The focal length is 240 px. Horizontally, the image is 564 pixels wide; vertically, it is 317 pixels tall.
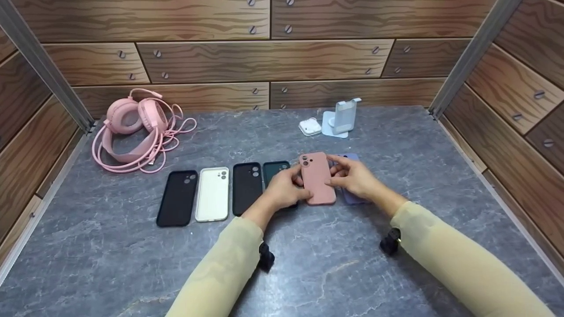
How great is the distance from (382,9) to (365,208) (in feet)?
1.658

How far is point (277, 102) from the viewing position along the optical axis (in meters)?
0.798

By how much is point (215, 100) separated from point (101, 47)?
12.59 inches

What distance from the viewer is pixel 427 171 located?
25.96 inches

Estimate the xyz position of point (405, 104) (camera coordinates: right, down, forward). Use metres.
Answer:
(0.469, -0.174, 0.850)

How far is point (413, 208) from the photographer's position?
17.59 inches

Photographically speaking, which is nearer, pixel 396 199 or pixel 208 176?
pixel 396 199

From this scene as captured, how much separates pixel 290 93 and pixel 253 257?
0.526 m

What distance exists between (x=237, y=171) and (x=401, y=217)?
15.48 inches

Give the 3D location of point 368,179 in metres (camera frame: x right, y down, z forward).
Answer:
(0.208, 0.058, 0.520)

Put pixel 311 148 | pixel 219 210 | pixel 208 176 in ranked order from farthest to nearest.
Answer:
pixel 311 148, pixel 208 176, pixel 219 210

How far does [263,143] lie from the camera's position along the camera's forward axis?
71.3 centimetres

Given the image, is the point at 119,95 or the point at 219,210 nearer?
the point at 219,210

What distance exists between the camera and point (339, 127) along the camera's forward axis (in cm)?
72.4

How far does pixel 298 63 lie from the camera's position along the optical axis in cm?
70.4

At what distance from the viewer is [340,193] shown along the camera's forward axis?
605mm

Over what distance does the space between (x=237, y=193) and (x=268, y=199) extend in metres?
0.133

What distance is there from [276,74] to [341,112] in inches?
8.85

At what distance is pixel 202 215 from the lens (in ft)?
1.809

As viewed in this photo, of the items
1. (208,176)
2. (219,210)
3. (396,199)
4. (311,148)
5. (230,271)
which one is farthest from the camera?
(311,148)

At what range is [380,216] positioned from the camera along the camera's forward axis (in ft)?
1.861

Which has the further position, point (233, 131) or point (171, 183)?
point (233, 131)

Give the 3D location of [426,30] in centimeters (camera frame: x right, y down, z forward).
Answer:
(42.4, -34.0, 66.3)
